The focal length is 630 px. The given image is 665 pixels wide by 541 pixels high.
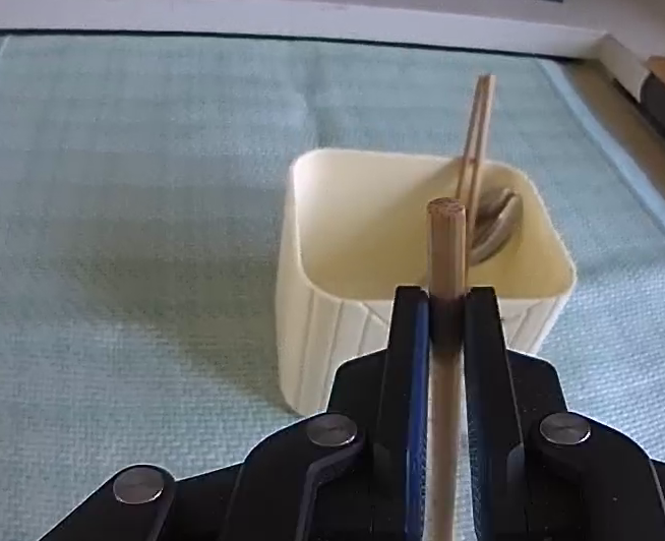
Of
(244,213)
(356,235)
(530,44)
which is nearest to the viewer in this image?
(356,235)

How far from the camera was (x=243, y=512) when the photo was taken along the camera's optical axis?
0.234ft

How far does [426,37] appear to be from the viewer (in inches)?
30.46

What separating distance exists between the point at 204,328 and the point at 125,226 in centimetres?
12.2

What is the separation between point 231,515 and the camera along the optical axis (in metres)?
0.071

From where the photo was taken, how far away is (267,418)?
1.326ft

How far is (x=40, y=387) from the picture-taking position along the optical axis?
1.266 feet

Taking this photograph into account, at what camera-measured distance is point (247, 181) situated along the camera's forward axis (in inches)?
22.09

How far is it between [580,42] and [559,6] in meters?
0.078

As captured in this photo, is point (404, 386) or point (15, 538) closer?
point (404, 386)

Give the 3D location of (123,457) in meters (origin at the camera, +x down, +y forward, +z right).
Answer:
(0.119, 0.367, -0.132)

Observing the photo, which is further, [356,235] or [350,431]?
[356,235]

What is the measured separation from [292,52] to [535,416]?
27.58 inches

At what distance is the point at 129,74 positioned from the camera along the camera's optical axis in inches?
25.44

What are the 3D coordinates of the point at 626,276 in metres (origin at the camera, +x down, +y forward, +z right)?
(0.012, 0.526, 0.264)

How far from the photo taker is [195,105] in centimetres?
62.8

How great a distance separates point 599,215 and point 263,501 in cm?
60.3

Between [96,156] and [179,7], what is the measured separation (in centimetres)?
24.7

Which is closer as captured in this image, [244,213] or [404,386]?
[404,386]

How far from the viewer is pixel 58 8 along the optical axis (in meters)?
0.656

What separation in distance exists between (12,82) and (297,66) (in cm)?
33.3

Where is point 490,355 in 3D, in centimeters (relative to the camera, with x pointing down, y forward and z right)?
(1.4, 9.8, 2.5)

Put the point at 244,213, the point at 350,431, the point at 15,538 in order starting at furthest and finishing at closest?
the point at 244,213, the point at 15,538, the point at 350,431
